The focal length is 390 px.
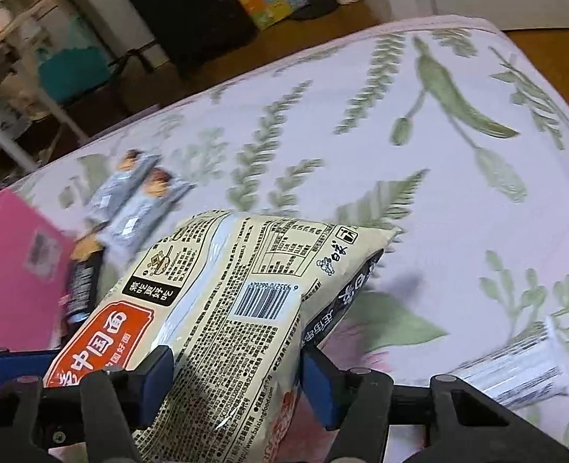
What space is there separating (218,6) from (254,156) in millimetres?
1310

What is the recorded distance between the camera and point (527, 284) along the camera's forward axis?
0.694 ft

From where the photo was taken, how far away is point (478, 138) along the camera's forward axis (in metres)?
0.283

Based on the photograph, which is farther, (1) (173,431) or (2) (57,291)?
(2) (57,291)

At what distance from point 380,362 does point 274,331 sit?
114 mm

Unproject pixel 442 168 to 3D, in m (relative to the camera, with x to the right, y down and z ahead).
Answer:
(0.121, -0.050, 0.280)

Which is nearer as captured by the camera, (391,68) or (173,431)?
(173,431)

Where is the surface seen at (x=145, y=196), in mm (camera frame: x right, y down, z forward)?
(-131, -34, 355)

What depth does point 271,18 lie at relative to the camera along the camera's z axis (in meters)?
1.525

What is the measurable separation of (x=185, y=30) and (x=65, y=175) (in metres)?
1.157

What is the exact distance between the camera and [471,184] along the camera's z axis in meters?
0.263

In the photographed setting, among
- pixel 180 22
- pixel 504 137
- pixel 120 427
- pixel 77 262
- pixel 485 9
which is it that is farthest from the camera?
pixel 180 22

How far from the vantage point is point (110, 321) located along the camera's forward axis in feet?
0.543

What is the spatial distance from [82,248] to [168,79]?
4.639ft

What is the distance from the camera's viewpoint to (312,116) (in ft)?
1.213

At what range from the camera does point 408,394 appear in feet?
0.285

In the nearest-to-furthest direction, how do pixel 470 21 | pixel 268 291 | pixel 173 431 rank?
1. pixel 173 431
2. pixel 268 291
3. pixel 470 21

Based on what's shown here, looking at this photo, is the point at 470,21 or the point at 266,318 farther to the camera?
the point at 470,21

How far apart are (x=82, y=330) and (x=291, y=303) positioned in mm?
107

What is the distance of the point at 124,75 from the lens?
1.662 meters

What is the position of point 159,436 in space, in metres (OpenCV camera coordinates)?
(-0.043, 0.072, 0.119)

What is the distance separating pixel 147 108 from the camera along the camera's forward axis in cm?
146.9

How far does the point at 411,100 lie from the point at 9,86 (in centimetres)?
167.1
